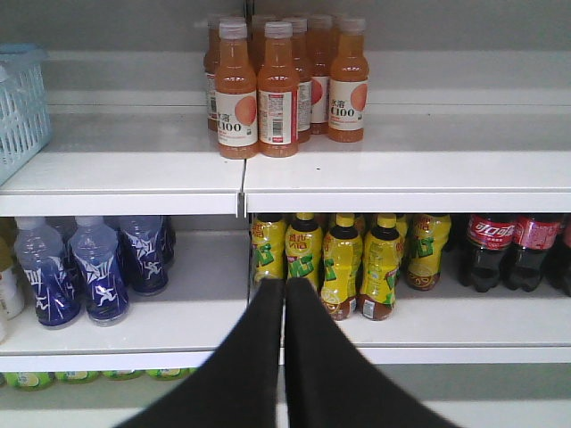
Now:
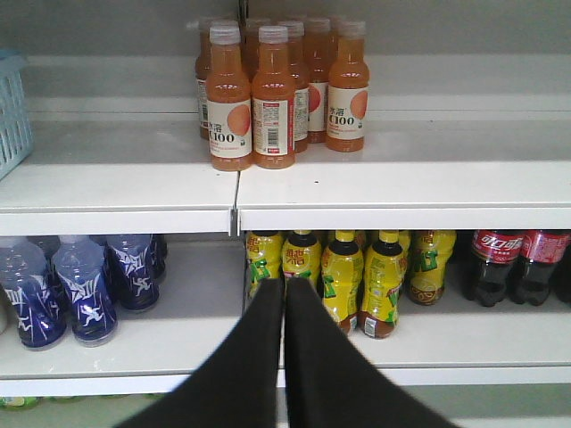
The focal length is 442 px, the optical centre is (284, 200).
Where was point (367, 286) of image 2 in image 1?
[366, 270]
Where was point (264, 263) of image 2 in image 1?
[268, 248]
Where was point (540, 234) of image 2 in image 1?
[531, 222]
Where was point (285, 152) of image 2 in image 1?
[288, 141]
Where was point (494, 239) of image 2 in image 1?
[488, 226]
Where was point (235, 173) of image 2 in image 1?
[241, 161]
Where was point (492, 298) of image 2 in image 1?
[485, 283]
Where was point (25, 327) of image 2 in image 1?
[43, 306]
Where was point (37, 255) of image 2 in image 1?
[54, 238]
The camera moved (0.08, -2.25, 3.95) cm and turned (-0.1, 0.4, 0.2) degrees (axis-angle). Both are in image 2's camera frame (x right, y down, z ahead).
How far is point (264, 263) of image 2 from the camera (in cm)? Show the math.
Same point in image 1: (268, 248)
Lens distortion: small
With the camera's turn undone = (268, 248) rotated by (0.1, -0.4, -0.2) degrees = (265, 247)
Shift in y = 247 - 263 = -16 px
Pixels from centre = 247 - 200 = 47 px
Depth = (focal length * move down - pixels from centre * move ahead) / shift = (442 * (-2.25) - 47 * 3.95) / (-16) = (-994.5 - 185.65) / (-16) = -1180.15 / (-16) = 73.8 cm
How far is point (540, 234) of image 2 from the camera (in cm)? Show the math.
Same point in image 1: (531, 222)
Lens distortion: small
With the camera's turn undone = (531, 222) rotated by (0.1, -0.4, -0.2) degrees = (527, 220)
Shift in y = 220 - 234 = -14 px
Pixels from centre = 220 - 200 = 20 px
Depth = (focal length * move down - pixels from centre * move ahead) / shift = (442 * (-2.25) - 20 * 3.95) / (-14) = (-994.5 - 79) / (-14) = -1073.5 / (-14) = 76.7 cm
